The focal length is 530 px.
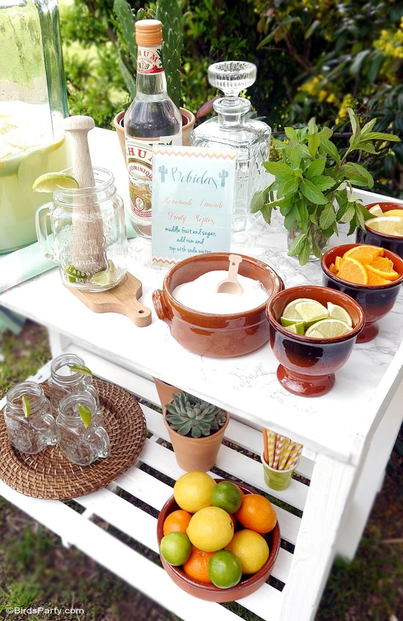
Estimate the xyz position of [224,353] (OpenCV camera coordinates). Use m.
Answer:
(0.03, 0.06, 0.75)

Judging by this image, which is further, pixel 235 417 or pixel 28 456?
pixel 235 417

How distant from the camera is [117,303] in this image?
827mm

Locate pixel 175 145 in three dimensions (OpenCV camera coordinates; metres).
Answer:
(-0.04, -0.28, 0.89)

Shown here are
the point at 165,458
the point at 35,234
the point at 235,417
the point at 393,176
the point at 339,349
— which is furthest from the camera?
the point at 393,176

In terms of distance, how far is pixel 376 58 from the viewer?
1519 millimetres

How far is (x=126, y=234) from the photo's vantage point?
0.99 metres

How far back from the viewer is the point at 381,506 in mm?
1493

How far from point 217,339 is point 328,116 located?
1450 mm

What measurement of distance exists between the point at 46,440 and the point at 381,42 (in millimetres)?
1423

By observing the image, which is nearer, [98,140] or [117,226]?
[117,226]

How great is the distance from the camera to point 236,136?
3.22ft

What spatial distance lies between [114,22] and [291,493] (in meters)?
1.37

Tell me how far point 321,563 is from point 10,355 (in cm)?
156

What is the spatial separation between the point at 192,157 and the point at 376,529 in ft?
3.72

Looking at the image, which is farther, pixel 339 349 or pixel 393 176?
pixel 393 176

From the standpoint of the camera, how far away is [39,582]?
1.31m

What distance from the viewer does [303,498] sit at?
1160 millimetres

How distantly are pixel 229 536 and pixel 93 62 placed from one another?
1.98m

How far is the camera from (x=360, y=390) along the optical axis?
71 centimetres

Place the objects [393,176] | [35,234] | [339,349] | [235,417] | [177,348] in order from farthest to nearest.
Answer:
1. [393,176]
2. [235,417]
3. [35,234]
4. [177,348]
5. [339,349]

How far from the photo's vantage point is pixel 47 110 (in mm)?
1012

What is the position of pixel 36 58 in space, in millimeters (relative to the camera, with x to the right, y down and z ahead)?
(-303, -463, 982)
